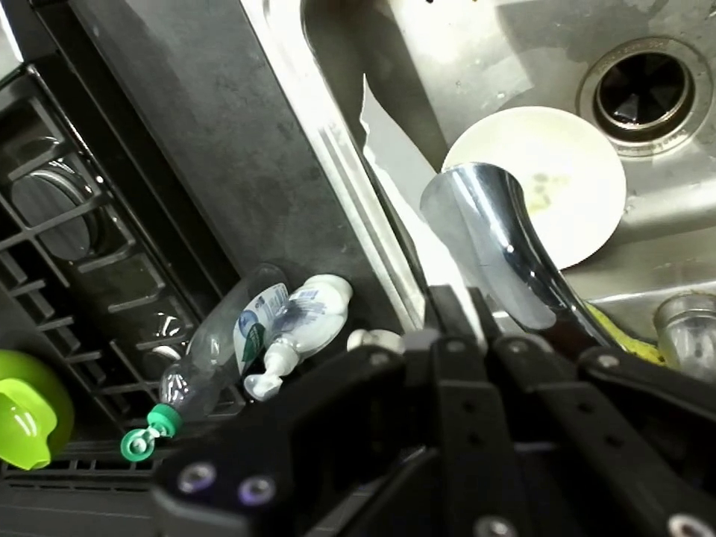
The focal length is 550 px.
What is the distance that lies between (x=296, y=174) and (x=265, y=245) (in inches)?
4.17

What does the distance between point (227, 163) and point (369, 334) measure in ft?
0.790

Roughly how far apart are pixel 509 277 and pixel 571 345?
0.052 m

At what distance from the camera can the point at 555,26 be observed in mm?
521

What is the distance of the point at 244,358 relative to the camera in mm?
561

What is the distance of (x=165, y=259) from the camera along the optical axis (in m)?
0.594

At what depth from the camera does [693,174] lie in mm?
543

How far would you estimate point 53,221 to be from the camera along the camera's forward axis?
1.959 ft

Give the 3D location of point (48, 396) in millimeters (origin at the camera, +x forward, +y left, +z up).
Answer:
(707, 399, -165)

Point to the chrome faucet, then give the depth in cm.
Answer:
(504, 239), 30.7 cm

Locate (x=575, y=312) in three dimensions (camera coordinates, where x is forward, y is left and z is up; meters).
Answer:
(0.304, -0.121, -0.025)

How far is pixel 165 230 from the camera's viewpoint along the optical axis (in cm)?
60.4

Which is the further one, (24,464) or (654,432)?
(24,464)

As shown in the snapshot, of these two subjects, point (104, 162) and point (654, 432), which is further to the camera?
point (104, 162)

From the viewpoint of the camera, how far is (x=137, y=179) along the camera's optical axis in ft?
1.936

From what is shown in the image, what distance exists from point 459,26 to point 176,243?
37.8 cm

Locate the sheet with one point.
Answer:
(413, 205)

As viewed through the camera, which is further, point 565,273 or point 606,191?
point 565,273

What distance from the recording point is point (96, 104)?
567 millimetres
